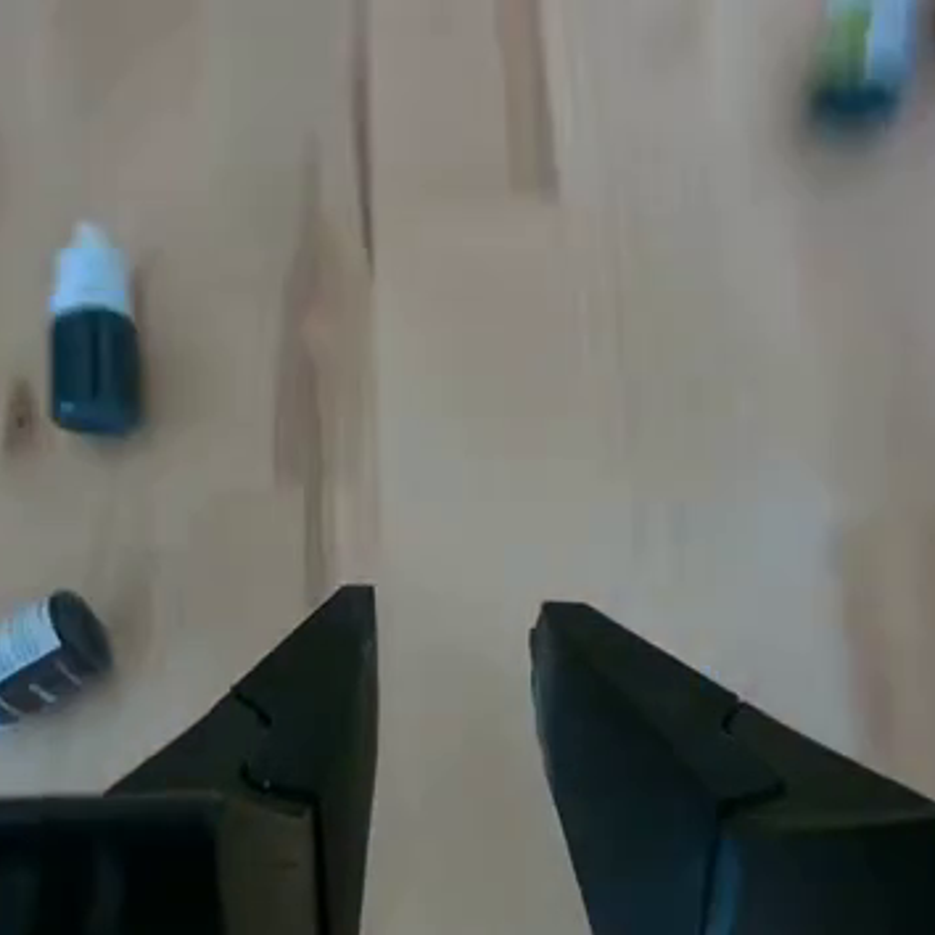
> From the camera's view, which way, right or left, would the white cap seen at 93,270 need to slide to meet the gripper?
Right.
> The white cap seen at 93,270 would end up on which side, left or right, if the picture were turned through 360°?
Left.
